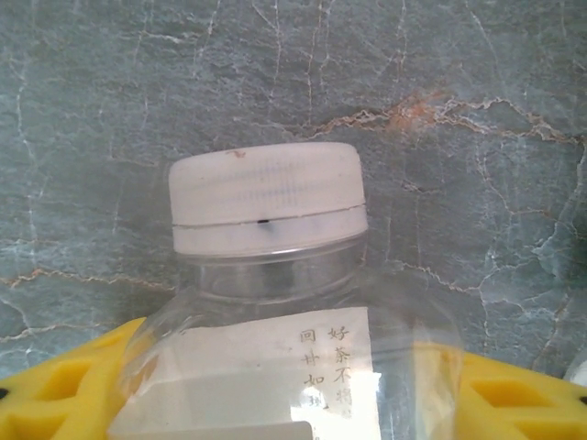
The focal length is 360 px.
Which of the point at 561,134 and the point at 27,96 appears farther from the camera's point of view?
the point at 561,134

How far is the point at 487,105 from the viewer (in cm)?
11.1

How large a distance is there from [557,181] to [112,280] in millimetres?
140

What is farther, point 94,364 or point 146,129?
point 146,129

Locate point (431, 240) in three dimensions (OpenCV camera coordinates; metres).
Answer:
(0.044, 0.006, 0.112)

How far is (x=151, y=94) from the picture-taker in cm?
9.6

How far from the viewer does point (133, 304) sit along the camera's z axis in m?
0.099

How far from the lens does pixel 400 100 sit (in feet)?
0.350

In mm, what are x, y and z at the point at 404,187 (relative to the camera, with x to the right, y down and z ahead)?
(35, -10, 109)

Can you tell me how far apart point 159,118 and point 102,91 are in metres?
0.016

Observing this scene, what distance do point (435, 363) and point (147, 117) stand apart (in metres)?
0.092

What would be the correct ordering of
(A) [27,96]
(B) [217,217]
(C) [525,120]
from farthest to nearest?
1. (C) [525,120]
2. (A) [27,96]
3. (B) [217,217]

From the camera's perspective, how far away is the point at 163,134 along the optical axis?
97 millimetres

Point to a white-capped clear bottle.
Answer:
[276, 348]

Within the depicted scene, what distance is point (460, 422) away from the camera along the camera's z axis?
0.198 feet

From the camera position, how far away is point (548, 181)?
0.382 ft

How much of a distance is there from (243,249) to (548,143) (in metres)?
0.107

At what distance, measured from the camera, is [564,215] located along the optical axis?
11.8cm
